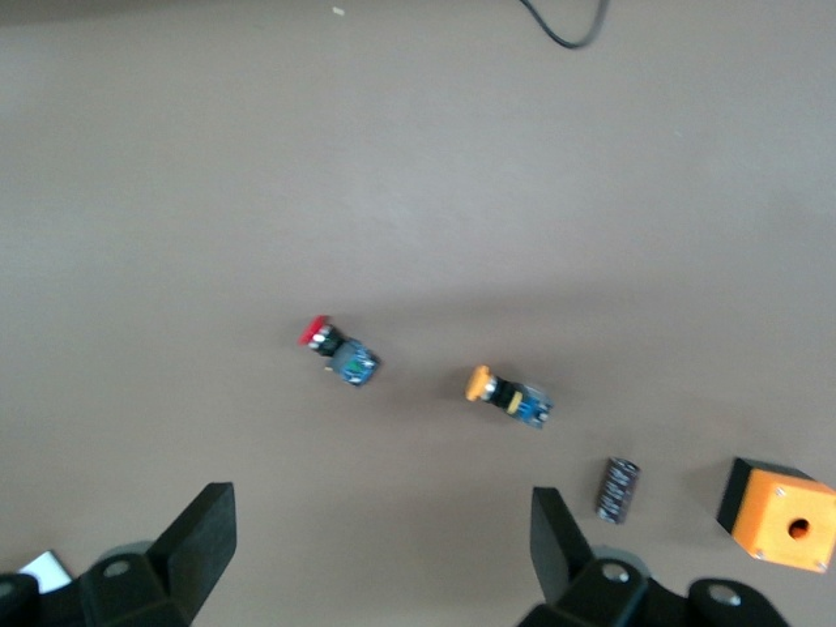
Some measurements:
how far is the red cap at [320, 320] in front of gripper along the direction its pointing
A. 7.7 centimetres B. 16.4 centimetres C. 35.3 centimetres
C.
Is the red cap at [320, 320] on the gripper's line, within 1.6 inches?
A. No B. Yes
A.
